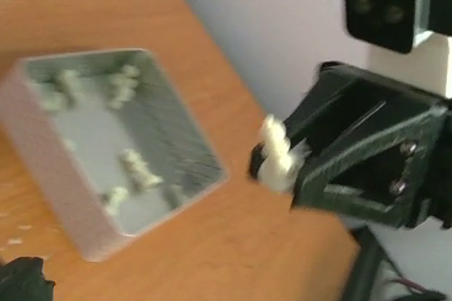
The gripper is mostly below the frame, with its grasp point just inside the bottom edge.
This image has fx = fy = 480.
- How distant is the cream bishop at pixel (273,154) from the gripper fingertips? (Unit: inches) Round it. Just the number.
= 4
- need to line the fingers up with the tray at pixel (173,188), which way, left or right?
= left
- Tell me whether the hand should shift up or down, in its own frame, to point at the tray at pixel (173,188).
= down
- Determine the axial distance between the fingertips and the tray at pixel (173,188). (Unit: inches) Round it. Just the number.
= 14
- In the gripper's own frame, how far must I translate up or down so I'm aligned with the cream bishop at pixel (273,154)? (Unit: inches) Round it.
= 1 down
